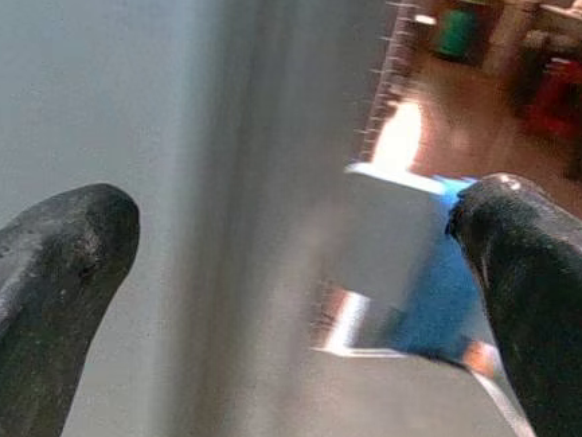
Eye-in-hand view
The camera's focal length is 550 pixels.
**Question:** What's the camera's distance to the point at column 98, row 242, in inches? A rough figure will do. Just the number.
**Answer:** 3

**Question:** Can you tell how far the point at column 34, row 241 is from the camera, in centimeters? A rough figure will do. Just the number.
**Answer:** 7

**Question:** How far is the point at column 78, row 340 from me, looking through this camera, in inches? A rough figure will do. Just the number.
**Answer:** 3

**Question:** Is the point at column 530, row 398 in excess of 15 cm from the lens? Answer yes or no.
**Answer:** No

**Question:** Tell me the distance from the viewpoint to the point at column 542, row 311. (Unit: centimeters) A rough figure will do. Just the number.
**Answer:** 8

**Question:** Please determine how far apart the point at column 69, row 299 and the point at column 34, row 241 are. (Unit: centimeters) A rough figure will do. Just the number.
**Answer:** 1

